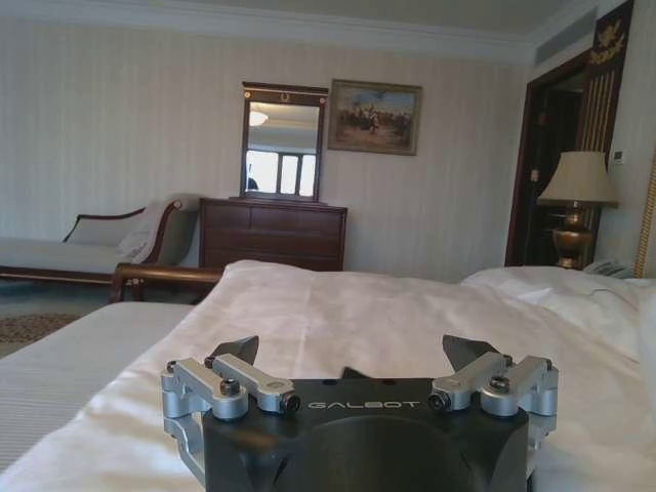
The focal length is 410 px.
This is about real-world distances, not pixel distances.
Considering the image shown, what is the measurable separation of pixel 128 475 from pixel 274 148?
333.8 cm

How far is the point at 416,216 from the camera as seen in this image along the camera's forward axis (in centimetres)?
370.0

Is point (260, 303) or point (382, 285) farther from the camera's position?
point (382, 285)

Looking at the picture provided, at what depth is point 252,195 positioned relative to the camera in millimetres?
3574

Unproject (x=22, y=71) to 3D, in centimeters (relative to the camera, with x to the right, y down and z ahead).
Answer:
(-259.4, -151.9, 339.4)

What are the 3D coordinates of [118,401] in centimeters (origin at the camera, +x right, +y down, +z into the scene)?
(-28.5, 20.3, 54.4)

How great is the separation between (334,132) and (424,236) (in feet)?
4.068

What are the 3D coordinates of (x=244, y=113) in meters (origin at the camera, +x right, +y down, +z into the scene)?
(-0.728, -1.182, 3.461)

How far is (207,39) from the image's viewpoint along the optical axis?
135.21 inches

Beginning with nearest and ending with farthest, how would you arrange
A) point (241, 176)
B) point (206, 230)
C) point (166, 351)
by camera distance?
point (166, 351) < point (206, 230) < point (241, 176)

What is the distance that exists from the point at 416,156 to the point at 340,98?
0.842m

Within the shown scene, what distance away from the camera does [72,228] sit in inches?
140.04

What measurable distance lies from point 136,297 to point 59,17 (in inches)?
98.25

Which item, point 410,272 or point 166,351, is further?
point 410,272

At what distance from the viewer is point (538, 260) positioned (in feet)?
11.745

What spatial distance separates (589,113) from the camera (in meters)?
2.692

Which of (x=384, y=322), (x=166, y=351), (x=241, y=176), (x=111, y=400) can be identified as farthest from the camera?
(x=241, y=176)

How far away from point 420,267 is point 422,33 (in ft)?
6.770

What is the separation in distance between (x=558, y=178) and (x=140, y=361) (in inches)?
99.26

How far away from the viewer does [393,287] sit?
4.701 feet

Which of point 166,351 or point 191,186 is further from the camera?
point 191,186

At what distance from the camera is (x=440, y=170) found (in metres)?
3.661

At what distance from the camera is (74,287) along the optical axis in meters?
3.433
